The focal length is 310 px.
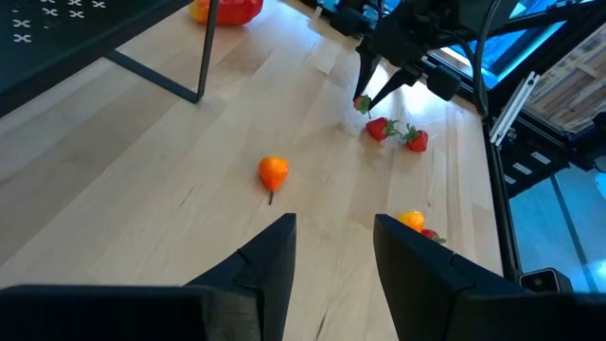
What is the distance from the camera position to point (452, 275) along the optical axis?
6.4cm

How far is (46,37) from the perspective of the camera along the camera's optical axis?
148mm

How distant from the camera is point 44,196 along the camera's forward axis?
0.246 m

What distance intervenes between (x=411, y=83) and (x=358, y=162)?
123 mm

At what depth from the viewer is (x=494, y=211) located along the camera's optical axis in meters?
0.486

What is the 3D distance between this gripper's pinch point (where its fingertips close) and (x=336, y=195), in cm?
26.0

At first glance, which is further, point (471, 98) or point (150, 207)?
point (471, 98)

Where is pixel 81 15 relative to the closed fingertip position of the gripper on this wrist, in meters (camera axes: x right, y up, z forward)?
(-0.132, 0.105, 0.055)

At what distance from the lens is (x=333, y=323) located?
0.279 m

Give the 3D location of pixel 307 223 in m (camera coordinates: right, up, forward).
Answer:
(0.002, -0.053, 0.330)

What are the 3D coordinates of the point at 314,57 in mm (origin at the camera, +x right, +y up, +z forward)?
(16, 199, 524)

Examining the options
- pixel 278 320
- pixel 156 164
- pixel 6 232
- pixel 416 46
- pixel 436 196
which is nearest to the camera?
pixel 278 320

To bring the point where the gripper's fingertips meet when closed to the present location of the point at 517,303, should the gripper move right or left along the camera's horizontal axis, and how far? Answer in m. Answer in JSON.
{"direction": "right", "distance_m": 0.020}

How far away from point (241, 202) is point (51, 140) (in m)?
0.179

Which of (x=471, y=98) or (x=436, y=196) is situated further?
(x=471, y=98)

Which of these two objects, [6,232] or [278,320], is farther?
[6,232]

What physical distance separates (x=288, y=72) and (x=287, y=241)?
425 millimetres

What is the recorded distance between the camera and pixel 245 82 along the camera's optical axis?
41.7cm

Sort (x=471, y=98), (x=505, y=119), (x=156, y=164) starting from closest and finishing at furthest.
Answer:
(x=156, y=164)
(x=505, y=119)
(x=471, y=98)

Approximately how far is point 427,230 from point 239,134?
0.254m

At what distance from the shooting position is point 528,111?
2.303 feet

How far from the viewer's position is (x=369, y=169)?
0.417 m

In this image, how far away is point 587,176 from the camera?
2783 millimetres

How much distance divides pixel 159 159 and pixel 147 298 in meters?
0.299

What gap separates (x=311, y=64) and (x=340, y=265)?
0.334 m

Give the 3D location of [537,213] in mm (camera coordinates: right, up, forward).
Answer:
(1594, -273, 2086)

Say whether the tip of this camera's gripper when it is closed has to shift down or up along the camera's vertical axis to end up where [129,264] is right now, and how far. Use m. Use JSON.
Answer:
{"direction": "down", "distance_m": 0.053}
